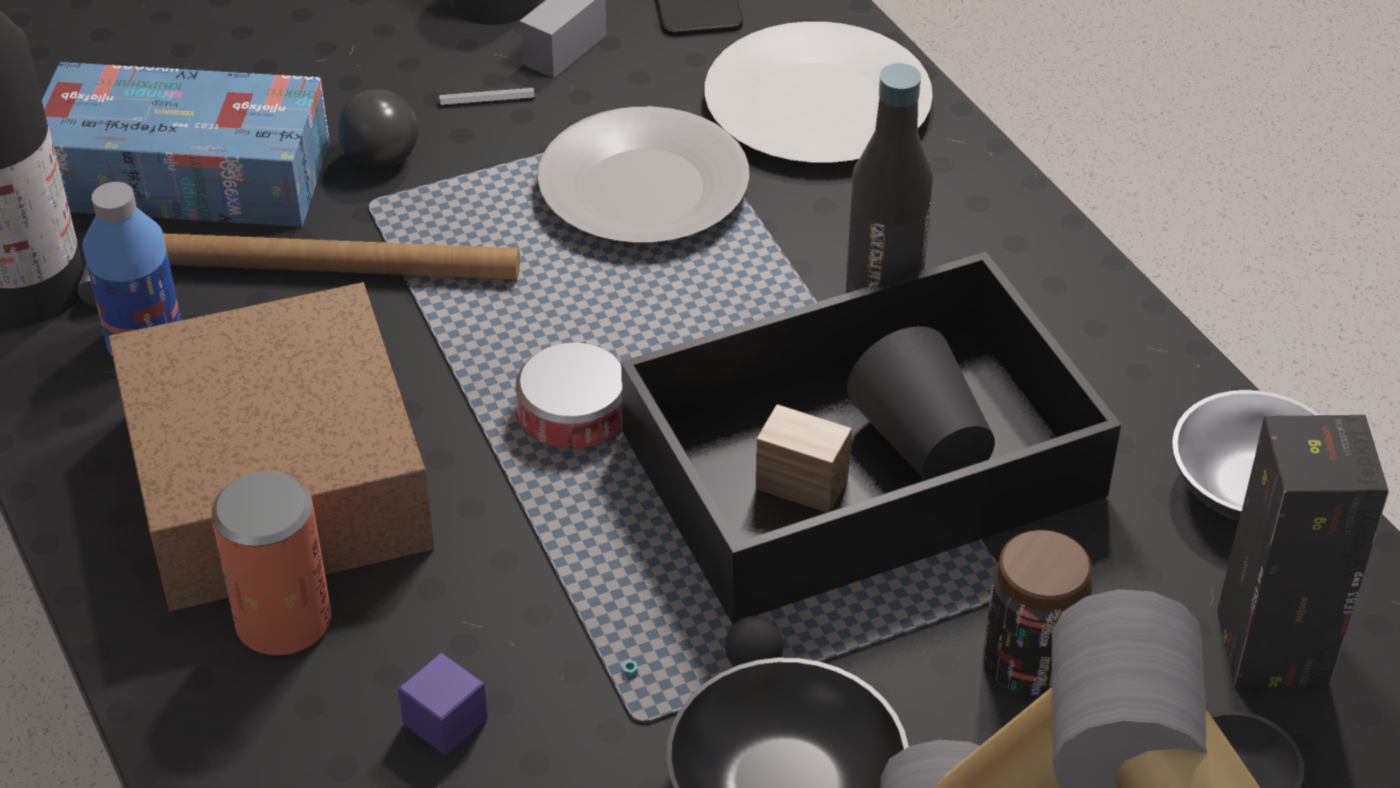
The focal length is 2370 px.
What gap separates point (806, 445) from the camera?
1685 millimetres

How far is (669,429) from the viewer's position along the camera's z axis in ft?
5.48

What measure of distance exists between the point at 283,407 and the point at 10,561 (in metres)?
1.17

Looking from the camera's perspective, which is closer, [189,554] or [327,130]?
[189,554]

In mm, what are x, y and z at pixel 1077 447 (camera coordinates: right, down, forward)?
(266, 38, 1671)

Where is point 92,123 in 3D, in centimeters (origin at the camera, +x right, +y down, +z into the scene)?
(-49.3, -21.9, 192.4)

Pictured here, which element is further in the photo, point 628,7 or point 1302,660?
point 628,7

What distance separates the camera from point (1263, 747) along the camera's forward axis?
1.56 m

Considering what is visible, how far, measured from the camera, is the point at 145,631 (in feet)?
5.38

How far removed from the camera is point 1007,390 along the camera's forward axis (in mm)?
1800

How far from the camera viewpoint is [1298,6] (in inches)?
137.05

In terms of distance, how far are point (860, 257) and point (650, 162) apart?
263 mm

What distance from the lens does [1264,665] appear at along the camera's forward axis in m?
1.59

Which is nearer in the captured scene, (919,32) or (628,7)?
(628,7)

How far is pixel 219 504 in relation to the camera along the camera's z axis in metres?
1.56

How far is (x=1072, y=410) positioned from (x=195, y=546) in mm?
631

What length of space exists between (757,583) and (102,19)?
907mm

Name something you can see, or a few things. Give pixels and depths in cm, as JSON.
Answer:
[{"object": "block", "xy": [802, 458], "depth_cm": 168.3}]
